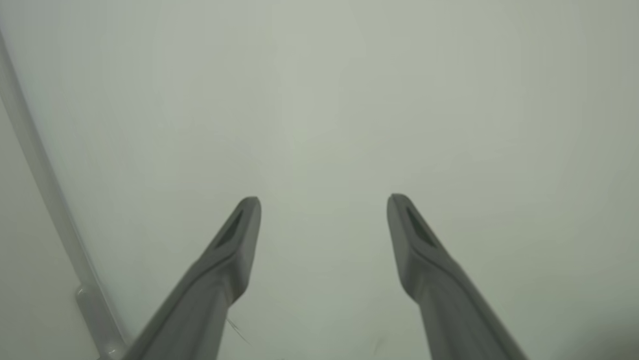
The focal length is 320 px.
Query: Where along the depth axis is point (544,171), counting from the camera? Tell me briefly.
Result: The range from the camera to point (544,171) is 31 centimetres.
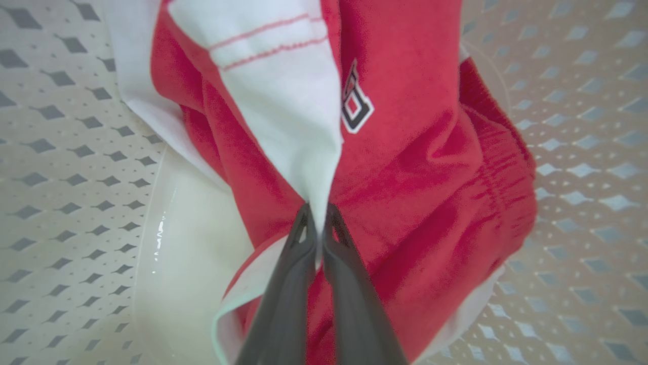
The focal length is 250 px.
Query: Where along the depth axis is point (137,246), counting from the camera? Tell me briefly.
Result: The range from the camera to point (137,246) is 15 centimetres.
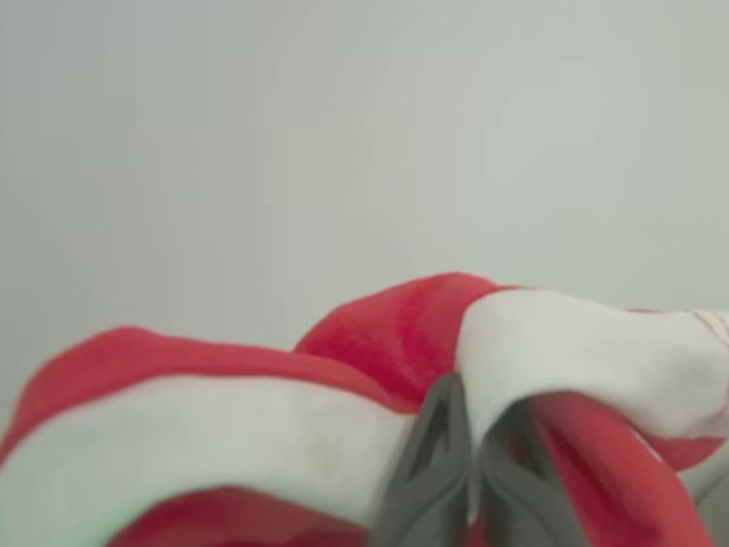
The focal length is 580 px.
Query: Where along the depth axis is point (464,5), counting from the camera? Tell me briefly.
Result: The range from the camera to point (464,5) is 35 centimetres.
